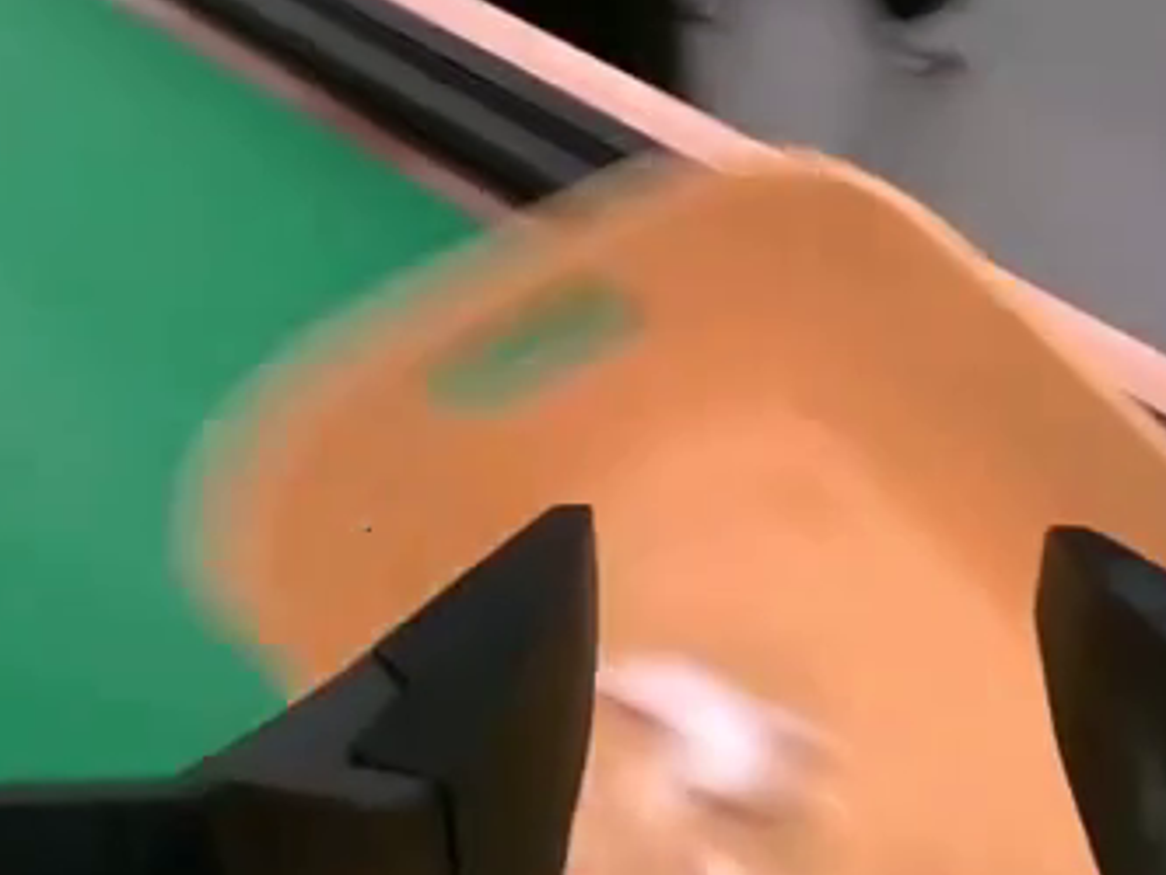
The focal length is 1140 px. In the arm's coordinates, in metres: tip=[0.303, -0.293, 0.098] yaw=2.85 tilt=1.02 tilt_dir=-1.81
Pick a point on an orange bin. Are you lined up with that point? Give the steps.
Orange bin: at (709, 747)
Where the gripper would land if it went straight down: (829, 816)
Gap right in the image: about -0.019 m
Gap up in the image: about 0.010 m
Image right, in the arm's axes = (cos(yaw), sin(yaw)) = (cos(2.85), sin(2.85)) = (-0.958, 0.287)
Image up, in the arm's axes = (-sin(yaw), cos(yaw)) = (-0.287, -0.958)
Move = gap right * image right + gap up * image up = -0.019 * (-0.958, 0.287) + 0.010 * (-0.287, -0.958) = (0.015, -0.015) m
Goal = tip + move = (0.303, -0.293) + (0.015, -0.015) = (0.318, -0.308) m
Distance to move = sqrt(0.015^2 + (-0.015)^2) = 0.021 m
Lined up (within 0.02 m)? 0.021 >= 0.02, so no
